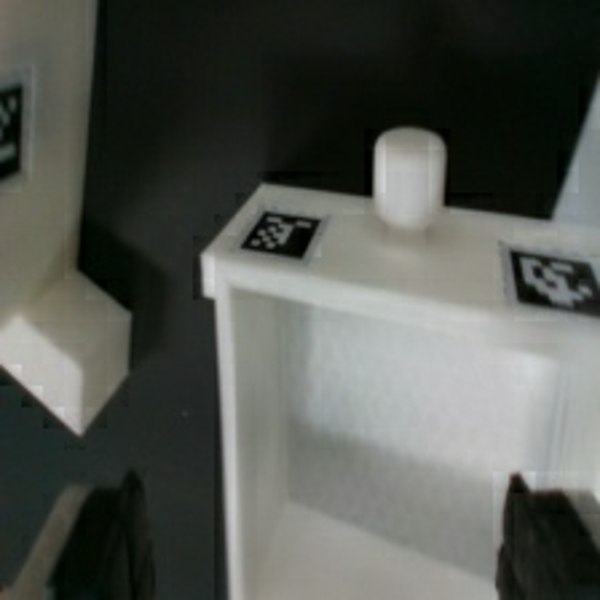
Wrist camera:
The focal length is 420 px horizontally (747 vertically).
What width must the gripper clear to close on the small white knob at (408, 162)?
About 0.7 inches
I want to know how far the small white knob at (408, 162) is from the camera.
About 4.5 inches
